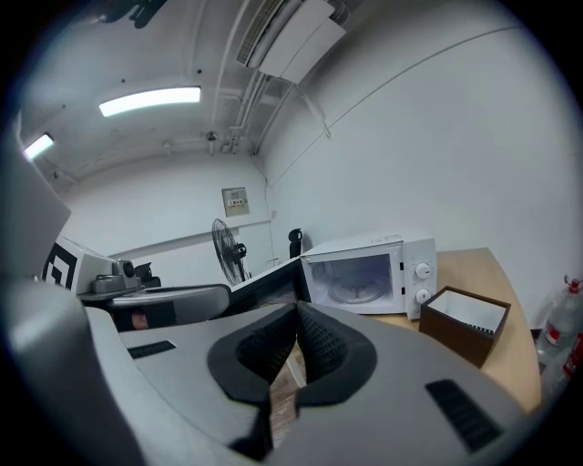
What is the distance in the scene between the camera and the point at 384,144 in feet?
3.069

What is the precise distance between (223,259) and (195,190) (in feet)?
5.780

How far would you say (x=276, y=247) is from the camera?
120.95 inches

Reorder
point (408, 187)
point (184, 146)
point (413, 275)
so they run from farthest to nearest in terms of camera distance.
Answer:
point (184, 146) > point (408, 187) > point (413, 275)

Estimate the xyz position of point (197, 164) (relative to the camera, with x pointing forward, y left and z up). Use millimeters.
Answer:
(2332, 2002, 1466)

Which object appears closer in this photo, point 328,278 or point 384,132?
point 328,278

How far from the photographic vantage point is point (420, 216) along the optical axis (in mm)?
843

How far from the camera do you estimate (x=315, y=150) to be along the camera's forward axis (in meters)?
1.629

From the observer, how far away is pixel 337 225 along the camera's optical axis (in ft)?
5.288

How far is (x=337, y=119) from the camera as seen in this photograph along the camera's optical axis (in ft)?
4.077

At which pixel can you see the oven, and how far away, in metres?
(364,272), 0.657 metres

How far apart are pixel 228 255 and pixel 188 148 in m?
2.543

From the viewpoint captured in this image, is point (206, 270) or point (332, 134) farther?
point (206, 270)

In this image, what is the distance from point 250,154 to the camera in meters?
2.943

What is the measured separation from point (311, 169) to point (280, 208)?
1.117 meters

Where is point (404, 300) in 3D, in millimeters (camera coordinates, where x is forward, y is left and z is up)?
(345, -355, -211)

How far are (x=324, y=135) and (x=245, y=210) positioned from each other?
6.833 feet

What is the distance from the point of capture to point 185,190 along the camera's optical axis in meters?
2.202
